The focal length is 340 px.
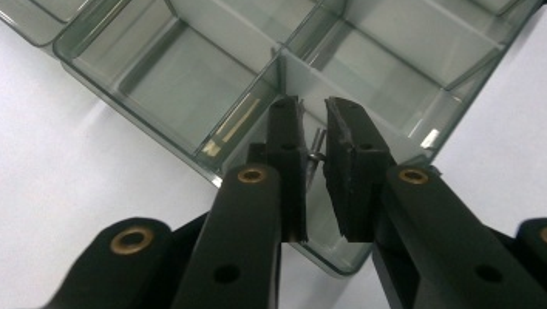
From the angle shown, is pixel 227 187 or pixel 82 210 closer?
pixel 227 187

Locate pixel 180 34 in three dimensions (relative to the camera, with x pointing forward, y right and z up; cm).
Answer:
(16.2, -4.4, 5.7)

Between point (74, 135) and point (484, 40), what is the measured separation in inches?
6.82

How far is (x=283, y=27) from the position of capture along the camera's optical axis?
0.16 m

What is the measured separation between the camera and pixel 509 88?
0.505ft

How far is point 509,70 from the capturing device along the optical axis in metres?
0.16

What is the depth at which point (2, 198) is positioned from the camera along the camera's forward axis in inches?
5.95

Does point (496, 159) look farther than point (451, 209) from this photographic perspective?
Yes

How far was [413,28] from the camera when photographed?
0.14 meters

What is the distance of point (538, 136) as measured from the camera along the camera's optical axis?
14.9cm

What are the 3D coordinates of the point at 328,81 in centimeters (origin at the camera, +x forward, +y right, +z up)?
(11.1, 1.8, 2.5)

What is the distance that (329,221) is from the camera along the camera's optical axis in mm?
145

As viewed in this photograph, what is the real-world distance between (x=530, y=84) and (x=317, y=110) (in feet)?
0.35

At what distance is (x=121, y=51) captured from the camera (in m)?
0.16

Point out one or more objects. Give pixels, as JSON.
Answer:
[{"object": "small metal screw", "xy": [315, 149]}]

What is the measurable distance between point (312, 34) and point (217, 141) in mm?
60

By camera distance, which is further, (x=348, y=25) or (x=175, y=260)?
(x=348, y=25)

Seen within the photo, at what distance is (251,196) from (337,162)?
0.03 metres
